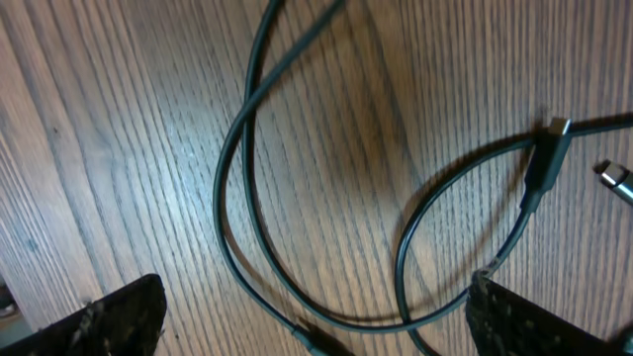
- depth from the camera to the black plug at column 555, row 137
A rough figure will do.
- ~14 cm.
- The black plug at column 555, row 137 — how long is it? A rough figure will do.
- ~4 cm.
